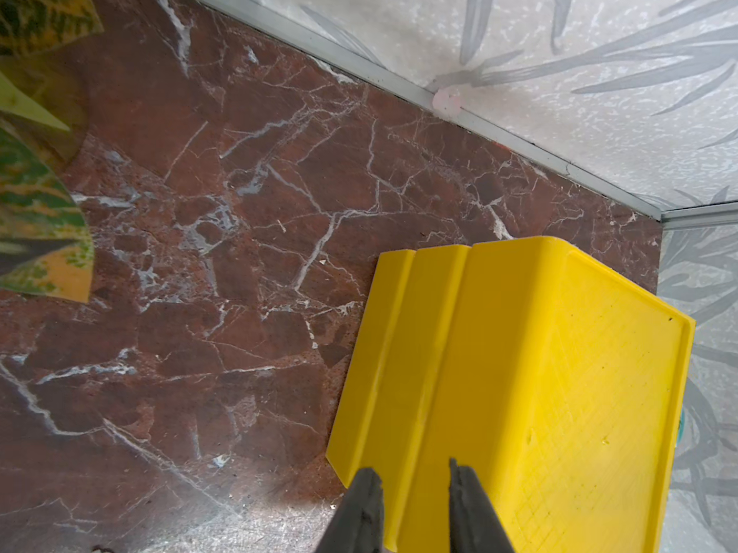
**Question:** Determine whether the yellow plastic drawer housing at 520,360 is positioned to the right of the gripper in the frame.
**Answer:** Yes

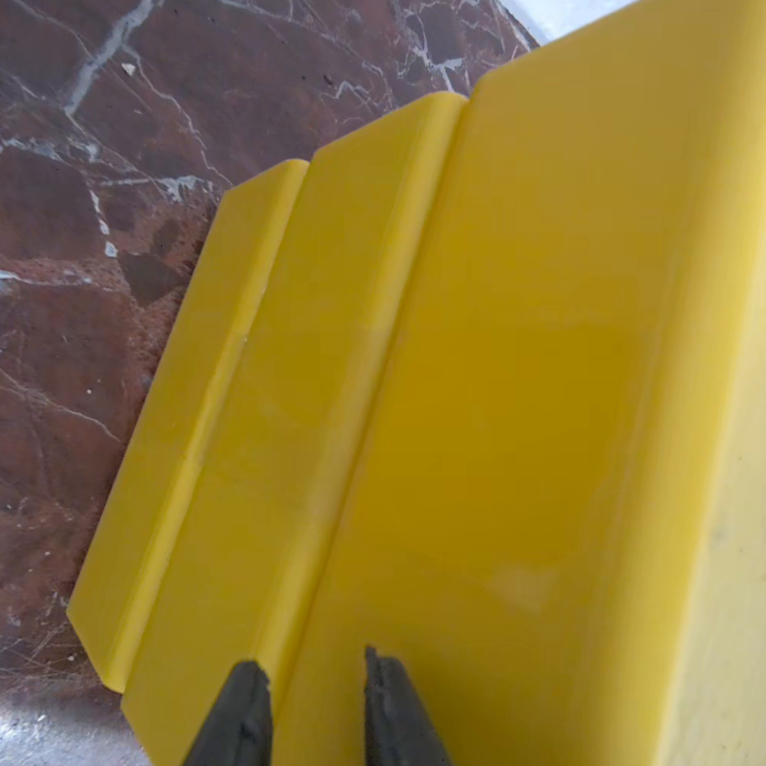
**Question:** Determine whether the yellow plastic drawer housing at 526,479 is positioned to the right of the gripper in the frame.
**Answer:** Yes

